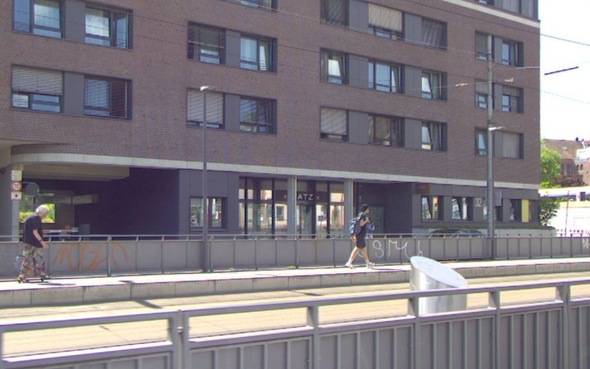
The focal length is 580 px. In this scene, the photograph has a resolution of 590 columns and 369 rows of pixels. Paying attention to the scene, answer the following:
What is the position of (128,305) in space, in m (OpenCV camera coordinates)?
(-3.06, 2.14, 10.27)

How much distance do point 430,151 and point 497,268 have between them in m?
17.1

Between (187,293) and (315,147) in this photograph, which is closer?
(187,293)

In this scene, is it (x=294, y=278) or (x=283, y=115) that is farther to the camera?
(x=283, y=115)

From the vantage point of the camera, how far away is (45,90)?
22093mm

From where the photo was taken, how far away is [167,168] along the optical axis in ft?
85.8

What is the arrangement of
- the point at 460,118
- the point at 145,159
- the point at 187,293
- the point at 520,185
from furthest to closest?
the point at 520,185 > the point at 460,118 > the point at 145,159 > the point at 187,293

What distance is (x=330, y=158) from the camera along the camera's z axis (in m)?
30.8

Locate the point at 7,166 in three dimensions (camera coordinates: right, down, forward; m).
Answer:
(-11.81, -0.74, 22.52)

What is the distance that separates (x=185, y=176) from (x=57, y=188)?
15.9 meters

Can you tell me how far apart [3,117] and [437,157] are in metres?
24.6

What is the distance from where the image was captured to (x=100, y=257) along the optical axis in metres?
13.3

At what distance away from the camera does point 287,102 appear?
1149 inches

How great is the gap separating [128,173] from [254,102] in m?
7.62

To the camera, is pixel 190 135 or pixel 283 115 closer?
pixel 190 135

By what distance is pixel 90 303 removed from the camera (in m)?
10.5

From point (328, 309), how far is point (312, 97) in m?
20.8

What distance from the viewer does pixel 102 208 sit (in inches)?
1288

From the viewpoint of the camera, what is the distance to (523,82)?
41587 millimetres

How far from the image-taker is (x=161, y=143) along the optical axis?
24.8 m

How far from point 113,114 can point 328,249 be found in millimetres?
11570

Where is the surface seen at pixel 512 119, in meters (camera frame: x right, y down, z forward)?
(14.08, -4.02, 40.74)

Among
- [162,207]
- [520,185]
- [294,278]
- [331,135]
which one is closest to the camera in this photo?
[294,278]
